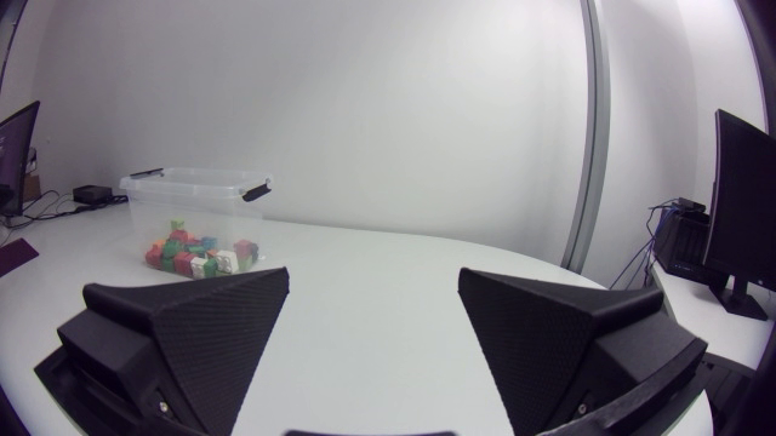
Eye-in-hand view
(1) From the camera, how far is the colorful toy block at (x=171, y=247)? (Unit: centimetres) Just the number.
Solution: 38.9
